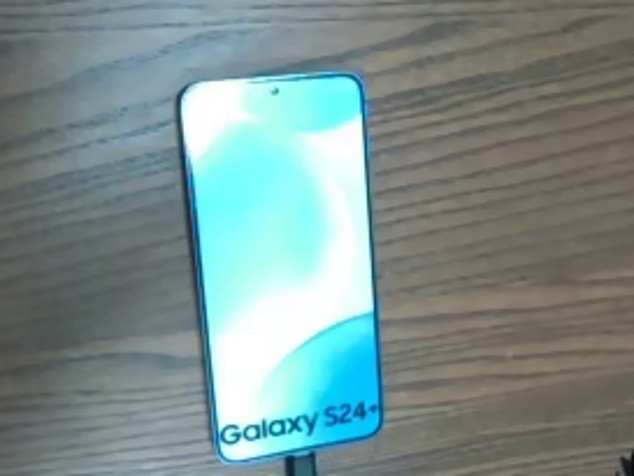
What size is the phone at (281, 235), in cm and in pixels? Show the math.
Actual span: about 15.8 cm
Edge pixels: (269, 77), (298, 452)
Span in the image = sqrt((298 - 269)^2 + (452 - 77)^2) = 376 px
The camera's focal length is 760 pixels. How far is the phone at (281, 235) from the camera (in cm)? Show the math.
Distance from the camera = focal length * actual span / span in the image = 760 * 15.8 / 376 = 31.9 cm
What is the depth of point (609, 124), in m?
0.350
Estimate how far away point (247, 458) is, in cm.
31.9
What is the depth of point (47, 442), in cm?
30.5
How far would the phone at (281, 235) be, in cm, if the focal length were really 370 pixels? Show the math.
Distance from the camera = focal length * actual span / span in the image = 370 * 15.8 / 376 = 15.5 cm
